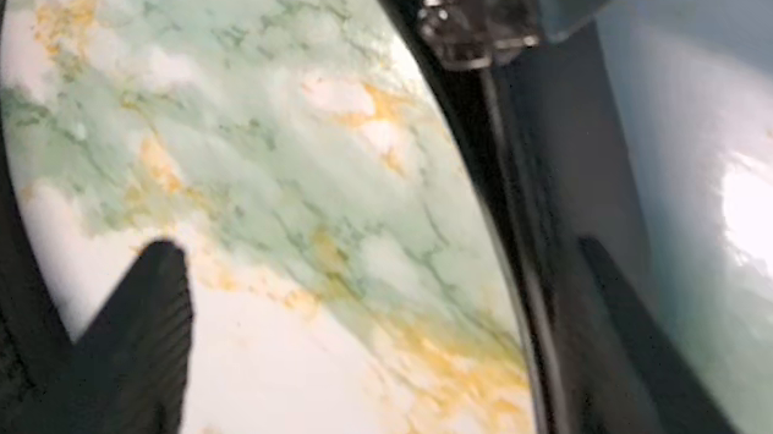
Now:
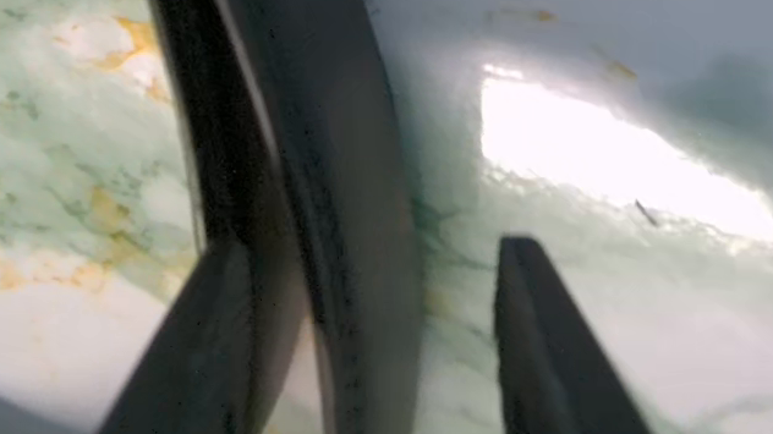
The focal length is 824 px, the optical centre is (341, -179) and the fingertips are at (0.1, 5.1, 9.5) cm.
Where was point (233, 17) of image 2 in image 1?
[512, 167]
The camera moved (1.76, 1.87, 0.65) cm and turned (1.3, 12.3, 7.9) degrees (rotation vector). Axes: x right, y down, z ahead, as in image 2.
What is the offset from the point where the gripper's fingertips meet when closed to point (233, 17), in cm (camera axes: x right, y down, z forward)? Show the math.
Match in image 1: (512, 167)
Lens distortion: small
Without the rotation = (512, 167) rotated by (-1.3, -12.3, -7.9) degrees = (380, 165)
Parallax in y = 165 − 17 = 148 px
Pixels from centre = 165 − (-179) = 344 px
Depth = (focal length × move down − pixels from centre × move ahead) / parallax = (824 × 1.87 − 344 × 0.65) / 148 = (1540.88 − 223.6) / 148 = 1317.28 / 148 = 8.9 cm
Right of the camera = (x − centre x) × depth / focal length = (233 − 341) × 8.9 / 824 = -1.2 cm
Down from the camera = (y − centre y) × depth / focal length = (17 − (-179)) × 8.9 / 824 = 2.1 cm
From the fingertips = (right, down, depth) − fingertips = (-1.2, 2.1, 8.9) − (0.1, 5.1, 9.5) = (-1.3, -3.0, -0.6) cm
Is that point where the fingertips would close? no
